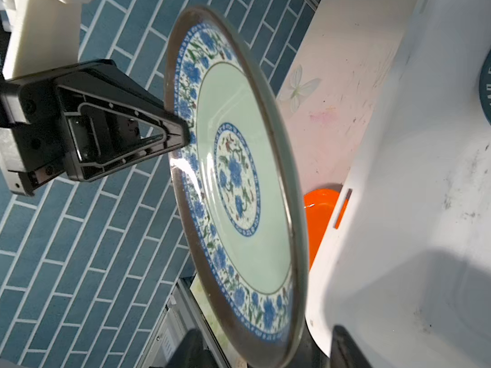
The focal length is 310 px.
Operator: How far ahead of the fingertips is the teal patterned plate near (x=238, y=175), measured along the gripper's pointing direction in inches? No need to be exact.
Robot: 3 inches
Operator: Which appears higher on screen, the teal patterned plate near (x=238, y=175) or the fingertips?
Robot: the teal patterned plate near (x=238, y=175)
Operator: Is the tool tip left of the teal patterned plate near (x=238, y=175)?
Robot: no
